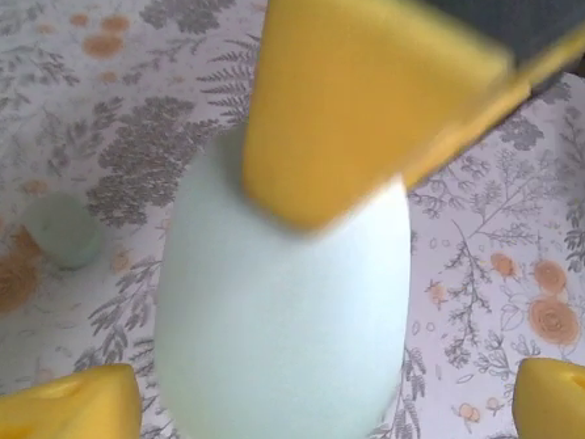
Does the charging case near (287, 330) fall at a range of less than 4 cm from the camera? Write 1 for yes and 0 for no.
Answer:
0
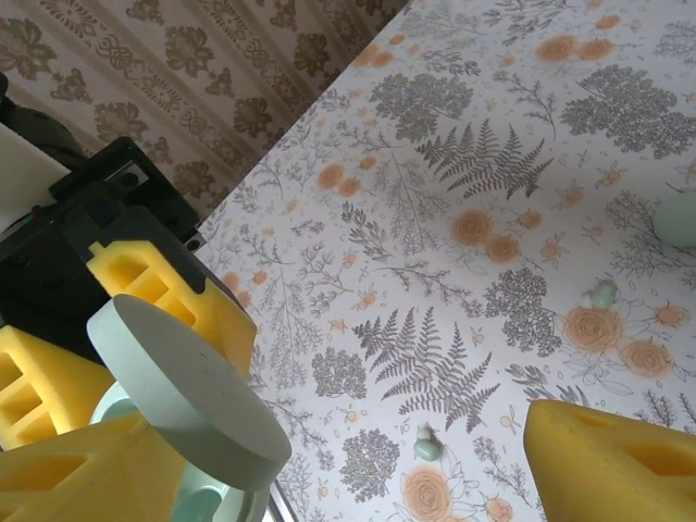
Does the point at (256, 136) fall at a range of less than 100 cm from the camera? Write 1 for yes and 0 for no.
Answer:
1
